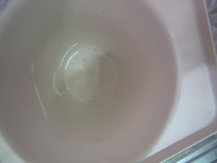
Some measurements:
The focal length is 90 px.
more distant: the lavender cup at pixel 83,70 or point 198,99: point 198,99
the lavender cup at pixel 83,70 distance from point 198,99 (m): 0.212
point 115,150 distance from lens (m): 0.081
point 193,49 z-depth (m): 0.170
point 169,144 camera distance (m): 0.185
distance between point 175,154 and point 115,150 (m): 0.162
spatial distance point 169,144 to point 193,49 (m): 0.165
